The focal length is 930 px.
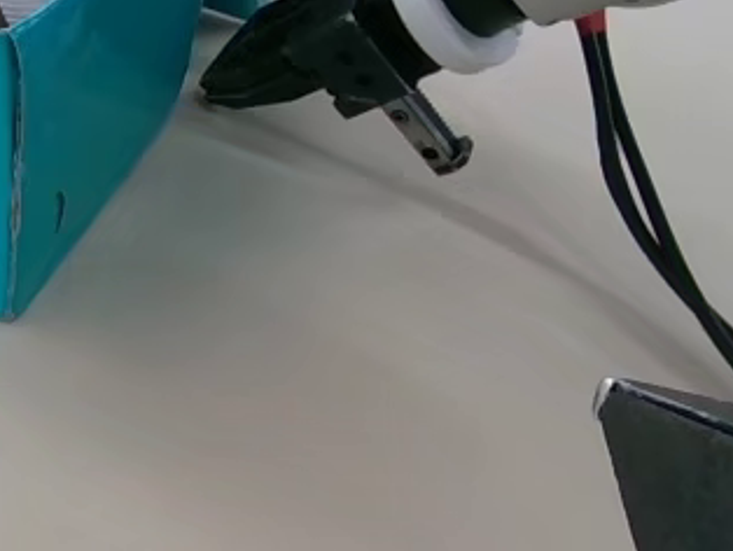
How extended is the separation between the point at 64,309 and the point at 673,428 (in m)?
0.21

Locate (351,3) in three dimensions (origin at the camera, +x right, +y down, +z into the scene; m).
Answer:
(-0.006, -0.085, 0.300)

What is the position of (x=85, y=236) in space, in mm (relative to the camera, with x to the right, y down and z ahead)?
(-92, -13, 293)

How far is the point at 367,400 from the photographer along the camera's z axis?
27.2 centimetres

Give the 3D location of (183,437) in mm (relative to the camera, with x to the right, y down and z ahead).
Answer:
(-49, 44, 241)

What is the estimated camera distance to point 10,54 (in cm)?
19.8

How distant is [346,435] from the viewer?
0.848 feet

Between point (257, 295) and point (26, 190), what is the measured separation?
0.09 metres

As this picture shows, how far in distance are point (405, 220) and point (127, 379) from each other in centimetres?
13.5

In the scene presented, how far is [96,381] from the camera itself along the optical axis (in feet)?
0.81

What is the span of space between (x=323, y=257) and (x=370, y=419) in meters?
0.07

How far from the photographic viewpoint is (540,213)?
0.37 m

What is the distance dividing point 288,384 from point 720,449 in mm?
191

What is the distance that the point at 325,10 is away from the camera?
1.012ft

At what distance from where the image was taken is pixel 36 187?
0.23 metres

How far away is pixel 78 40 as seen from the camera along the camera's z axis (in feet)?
0.76

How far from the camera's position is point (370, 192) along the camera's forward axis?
355 millimetres
